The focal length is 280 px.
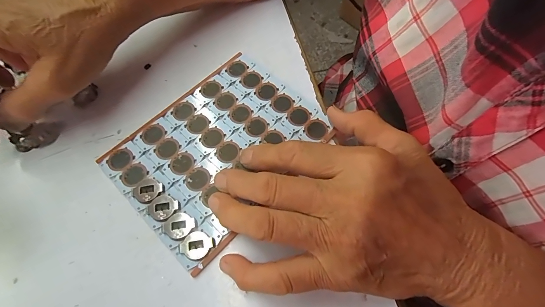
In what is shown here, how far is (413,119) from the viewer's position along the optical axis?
213mm

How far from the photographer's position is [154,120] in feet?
0.755

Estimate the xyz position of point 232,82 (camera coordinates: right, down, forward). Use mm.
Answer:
(-34, -61, 245)

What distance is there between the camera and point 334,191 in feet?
0.494

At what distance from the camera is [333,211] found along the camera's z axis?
0.150 m

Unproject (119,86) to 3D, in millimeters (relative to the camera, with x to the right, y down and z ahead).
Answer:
(-135, -59, 250)

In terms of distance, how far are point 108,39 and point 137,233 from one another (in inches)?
5.47

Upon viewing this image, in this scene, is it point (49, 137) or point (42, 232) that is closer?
point (42, 232)

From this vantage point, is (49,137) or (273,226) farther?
(49,137)

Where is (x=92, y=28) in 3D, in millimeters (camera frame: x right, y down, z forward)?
(-121, -84, 191)

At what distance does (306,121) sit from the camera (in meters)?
0.226

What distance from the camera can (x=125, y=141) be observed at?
22.2 centimetres

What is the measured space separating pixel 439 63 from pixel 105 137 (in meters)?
0.256

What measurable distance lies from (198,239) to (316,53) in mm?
1225

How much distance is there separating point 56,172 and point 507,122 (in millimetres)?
306

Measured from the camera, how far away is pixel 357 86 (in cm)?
26.8

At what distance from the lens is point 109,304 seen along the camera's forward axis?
0.175 meters

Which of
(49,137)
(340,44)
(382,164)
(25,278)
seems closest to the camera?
(382,164)

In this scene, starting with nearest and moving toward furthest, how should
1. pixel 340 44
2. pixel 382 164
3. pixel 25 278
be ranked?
pixel 382 164 < pixel 25 278 < pixel 340 44

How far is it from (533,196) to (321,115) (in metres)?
0.142

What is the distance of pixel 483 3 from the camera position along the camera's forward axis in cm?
16.5

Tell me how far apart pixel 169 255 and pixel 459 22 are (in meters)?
0.238

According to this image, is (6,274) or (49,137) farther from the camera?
(49,137)
